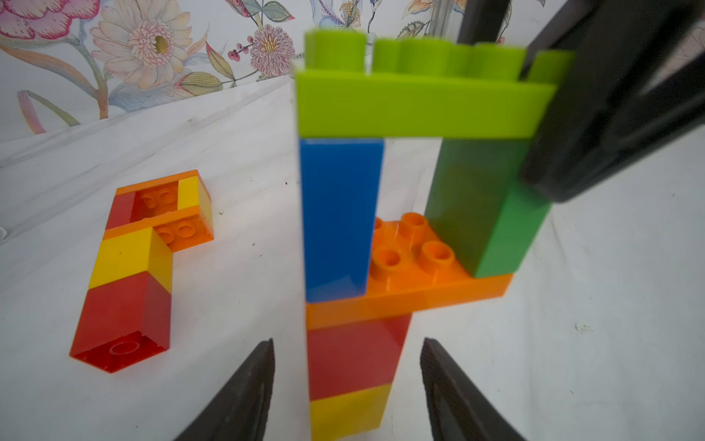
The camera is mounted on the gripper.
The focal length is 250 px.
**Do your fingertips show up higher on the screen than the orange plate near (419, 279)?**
no

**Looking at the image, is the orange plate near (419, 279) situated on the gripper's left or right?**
right

